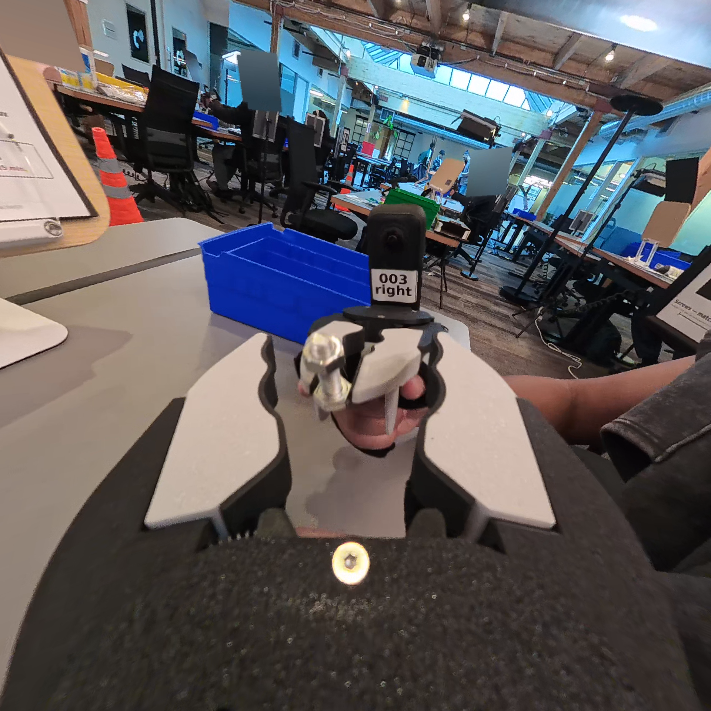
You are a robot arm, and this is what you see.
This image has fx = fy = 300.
Question: Is the separation between the bolt at [324, 374] and the camera under 5 cm?
Answer: nope

Question: The orange cone at [114, 181] and pixel [633, 308]: which one is nearer to the camera?
Answer: the orange cone at [114, 181]

Question: How much farther away does pixel [57, 95] sit than the blue bin at [281, 276]?
Answer: 139 cm

Question: Who is nearer to the camera, the sign stand at [35, 153] or pixel [423, 444]?
Answer: pixel [423, 444]

